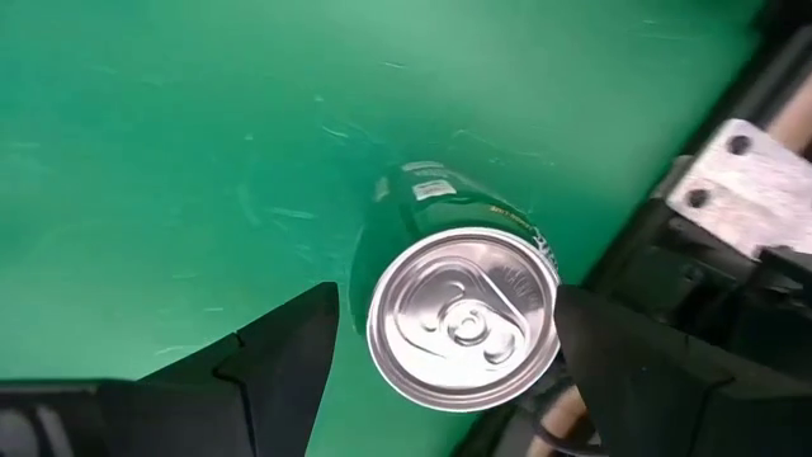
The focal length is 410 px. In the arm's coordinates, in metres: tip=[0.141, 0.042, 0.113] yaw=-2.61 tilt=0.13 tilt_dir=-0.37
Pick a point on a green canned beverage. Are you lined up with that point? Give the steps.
Green canned beverage: at (463, 316)
Spot straight below the gripper: (451, 295)
Offset right in the image ≈ 0.003 m
Offset up in the image ≈ -0.006 m
Image right, in the arm's axes = (cos(yaw), sin(yaw)) = (cos(-2.61), sin(-2.61)) = (-0.862, -0.507)
Image up, in the arm's axes = (-sin(yaw), cos(yaw)) = (0.507, -0.862)
Move = offset right · image right + offset up · image up = 0.003 · (-0.862, -0.507) + (-0.006) · (0.507, -0.862) = (-0.006, 0.004) m
Target = tip + move = (0.141, 0.042) + (-0.006, 0.004) = (0.135, 0.046) m
Distance to move = √((-0.006)² + 0.004²) = 0.007 m
Lined up (within 0.02 m)? 0.007 < 0.02, so yes
